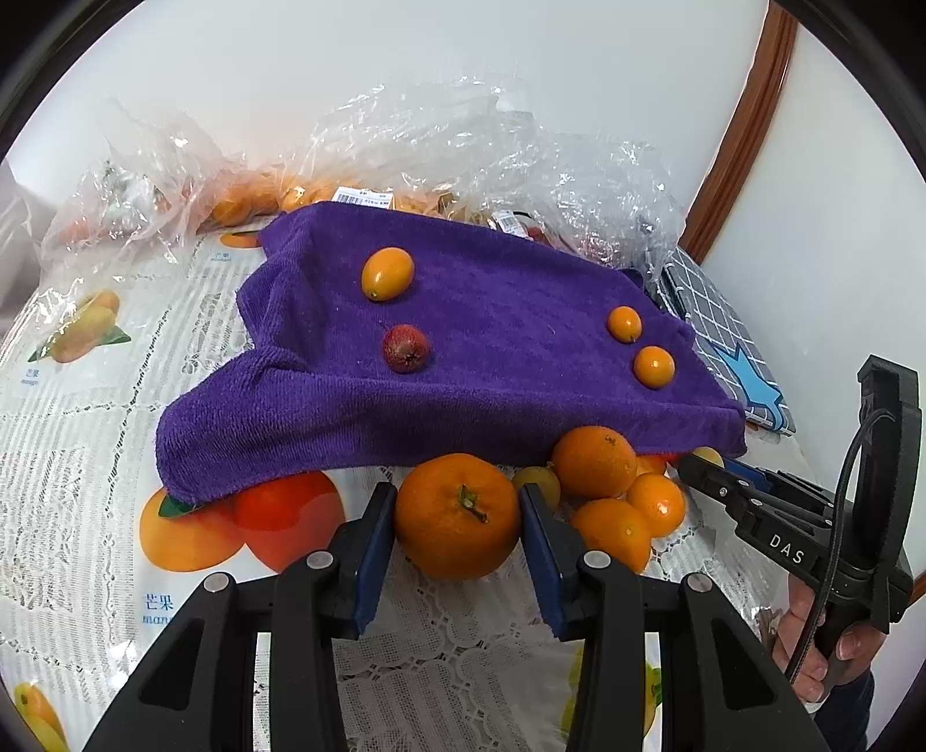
**Question:** Shove the smaller orange fruit at x=654, y=367 away from the small reddish fruit at x=406, y=348: does it go right or left in this picture?
a) right
b) left
**Answer:** a) right

**Question:** If the arm slides the smaller orange fruit at x=654, y=367 to the right in the image, does that move it toward or away from the small reddish fruit at x=406, y=348?
a) away from
b) toward
**Answer:** a) away from

